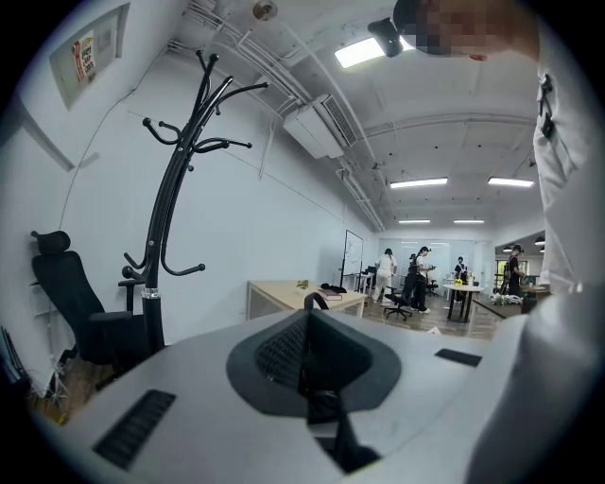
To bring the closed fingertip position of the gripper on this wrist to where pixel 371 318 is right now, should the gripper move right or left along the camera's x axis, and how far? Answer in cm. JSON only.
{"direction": "right", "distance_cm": 133.0}

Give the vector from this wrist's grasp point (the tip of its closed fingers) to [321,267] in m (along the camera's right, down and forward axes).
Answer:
(0.328, 0.490, 2.778)

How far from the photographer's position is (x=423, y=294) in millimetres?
2646

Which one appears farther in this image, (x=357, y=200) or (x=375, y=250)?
(x=375, y=250)

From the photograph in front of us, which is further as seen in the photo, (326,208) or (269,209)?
(326,208)

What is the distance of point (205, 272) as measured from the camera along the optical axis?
1216 millimetres

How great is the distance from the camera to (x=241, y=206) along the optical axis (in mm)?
1505

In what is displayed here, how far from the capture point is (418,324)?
2.043m

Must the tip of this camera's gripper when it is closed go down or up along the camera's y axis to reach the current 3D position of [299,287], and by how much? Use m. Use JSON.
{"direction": "down", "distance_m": 0.395}

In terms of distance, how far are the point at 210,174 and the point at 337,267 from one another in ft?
10.407

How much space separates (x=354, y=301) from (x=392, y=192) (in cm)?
453.4

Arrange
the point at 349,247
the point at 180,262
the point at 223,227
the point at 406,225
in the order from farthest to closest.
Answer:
the point at 406,225 → the point at 349,247 → the point at 223,227 → the point at 180,262

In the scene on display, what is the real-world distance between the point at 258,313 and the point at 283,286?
56.6cm

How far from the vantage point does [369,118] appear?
1771 mm

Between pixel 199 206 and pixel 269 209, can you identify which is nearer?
pixel 199 206

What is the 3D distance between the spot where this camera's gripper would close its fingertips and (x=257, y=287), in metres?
1.464

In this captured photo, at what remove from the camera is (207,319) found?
3.931 feet

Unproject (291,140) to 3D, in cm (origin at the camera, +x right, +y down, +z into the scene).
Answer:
(-22.6, -163.6, 204.1)

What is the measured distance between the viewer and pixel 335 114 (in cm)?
146.2

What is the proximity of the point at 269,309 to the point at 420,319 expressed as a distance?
301.7 cm

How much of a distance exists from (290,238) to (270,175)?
0.953 metres

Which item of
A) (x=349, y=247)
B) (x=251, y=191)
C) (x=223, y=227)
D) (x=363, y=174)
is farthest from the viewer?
(x=363, y=174)

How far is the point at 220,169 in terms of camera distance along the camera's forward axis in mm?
1280

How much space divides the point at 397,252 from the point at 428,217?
196.4 centimetres

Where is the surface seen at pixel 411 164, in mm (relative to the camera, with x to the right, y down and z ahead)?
(2586, -1850, 2769)

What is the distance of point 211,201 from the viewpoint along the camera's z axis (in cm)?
123.9

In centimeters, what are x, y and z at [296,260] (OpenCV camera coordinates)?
(-14.6, 31.8, 226.3)
